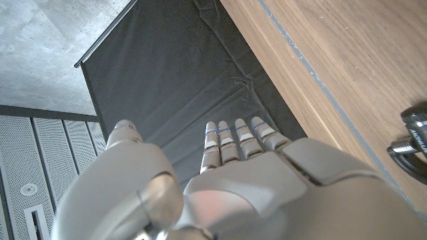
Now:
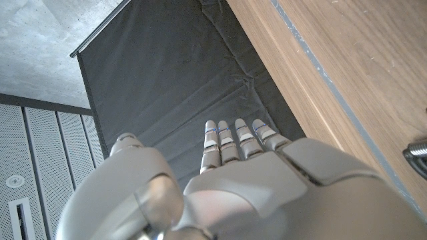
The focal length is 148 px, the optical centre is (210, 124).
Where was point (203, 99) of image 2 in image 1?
[204, 102]
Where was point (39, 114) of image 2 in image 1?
[46, 123]
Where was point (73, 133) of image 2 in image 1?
[80, 141]
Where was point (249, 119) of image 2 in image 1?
[249, 119]
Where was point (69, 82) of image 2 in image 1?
[73, 91]
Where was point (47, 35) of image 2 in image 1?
[51, 48]
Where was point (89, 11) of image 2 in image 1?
[90, 22]
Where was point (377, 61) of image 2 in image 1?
[361, 70]
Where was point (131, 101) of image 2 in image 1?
[136, 107]
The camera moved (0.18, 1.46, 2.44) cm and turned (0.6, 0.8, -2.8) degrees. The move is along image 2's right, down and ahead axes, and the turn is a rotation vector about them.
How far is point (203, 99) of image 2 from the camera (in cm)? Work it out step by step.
Match in image 1: (204, 102)
Lens distortion: small
Corrected for the turn = (204, 102) rotated by (-0.6, -0.8, 2.8) degrees = (203, 103)
Disparity in y = 103 - 99 = 4 px, too small to triangulate
Depth by eye: about 62.8 cm
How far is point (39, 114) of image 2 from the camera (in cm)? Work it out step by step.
Match in image 1: (46, 123)
Lens distortion: small
Corrected for the turn = (46, 123) rotated by (-0.6, -0.8, 2.8) degrees = (42, 116)
Disparity in x = 42 - 39 = 3 px, too small to triangulate
Depth by eye: about 115.5 cm
